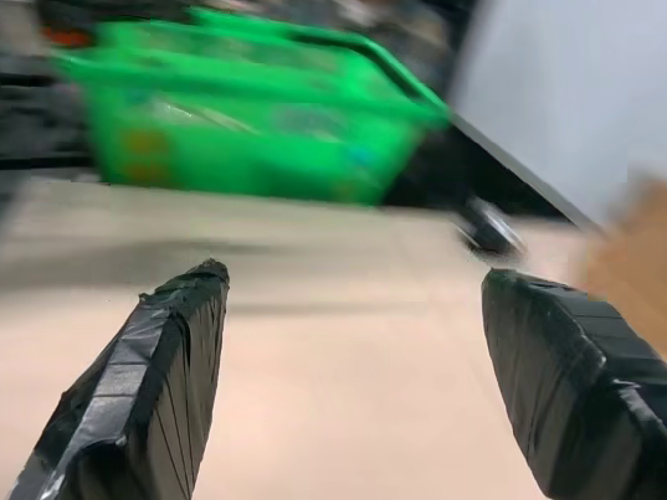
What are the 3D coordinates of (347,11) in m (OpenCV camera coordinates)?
(0.031, -0.551, 1.115)

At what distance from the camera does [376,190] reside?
24.33 inches

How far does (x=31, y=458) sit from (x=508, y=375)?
0.250ft

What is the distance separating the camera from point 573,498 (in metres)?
0.070

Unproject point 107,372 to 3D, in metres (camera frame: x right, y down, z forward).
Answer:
(-0.029, 0.016, 0.062)

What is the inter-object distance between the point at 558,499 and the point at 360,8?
1191mm

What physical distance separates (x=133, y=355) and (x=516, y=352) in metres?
0.063

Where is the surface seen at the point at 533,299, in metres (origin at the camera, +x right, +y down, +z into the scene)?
(0.033, 0.008, 0.083)

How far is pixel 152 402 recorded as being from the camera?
5.9 centimetres

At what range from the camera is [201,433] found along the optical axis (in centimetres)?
8.0

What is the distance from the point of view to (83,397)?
5.9 centimetres

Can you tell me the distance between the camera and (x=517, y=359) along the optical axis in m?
0.087

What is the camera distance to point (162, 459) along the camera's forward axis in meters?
0.062

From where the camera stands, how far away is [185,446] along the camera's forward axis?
2.79 inches

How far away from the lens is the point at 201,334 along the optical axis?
80mm
